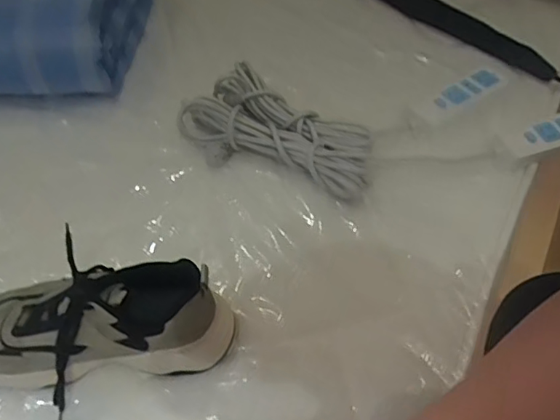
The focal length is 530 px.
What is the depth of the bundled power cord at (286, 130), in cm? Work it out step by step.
Endpoints: (189, 101), (360, 194)
Real size ≈ 26.0 cm
Size in pixels = √((360 - 189)² + (194 - 101)²) = 195 px
Depth = focal length × real size / size in pixels = 530 × 26.0 / 195 = 70.7 cm
